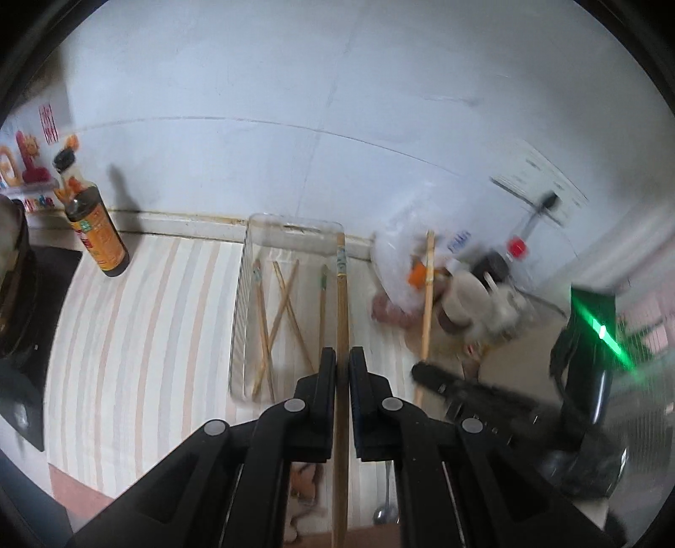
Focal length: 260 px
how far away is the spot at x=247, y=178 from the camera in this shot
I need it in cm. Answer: roughly 33 centimeters
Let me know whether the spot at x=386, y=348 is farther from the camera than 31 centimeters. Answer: yes
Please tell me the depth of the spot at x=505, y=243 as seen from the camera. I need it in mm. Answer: roughly 455 millimeters
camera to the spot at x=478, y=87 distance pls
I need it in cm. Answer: roughly 20 centimeters
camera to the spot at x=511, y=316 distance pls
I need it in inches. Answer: roughly 12 inches
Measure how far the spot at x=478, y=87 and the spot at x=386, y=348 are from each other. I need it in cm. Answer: roughly 41 centimeters
